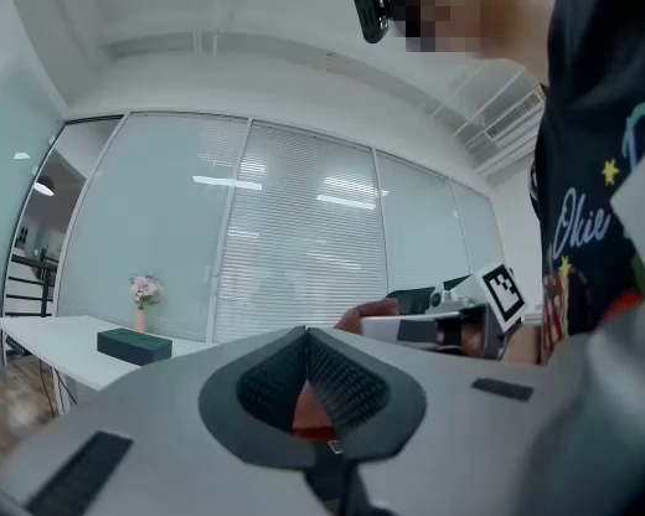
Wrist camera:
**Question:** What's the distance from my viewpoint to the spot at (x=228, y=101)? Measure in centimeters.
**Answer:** 114.0

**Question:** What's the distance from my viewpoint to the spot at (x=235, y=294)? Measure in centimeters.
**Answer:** 97.4

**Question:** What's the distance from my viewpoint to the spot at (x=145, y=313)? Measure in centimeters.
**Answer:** 78.0

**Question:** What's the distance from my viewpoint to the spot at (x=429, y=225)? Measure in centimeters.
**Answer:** 160.2

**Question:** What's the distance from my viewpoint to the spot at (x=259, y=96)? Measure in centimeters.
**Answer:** 125.0

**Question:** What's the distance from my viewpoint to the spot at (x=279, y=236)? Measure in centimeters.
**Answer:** 111.8

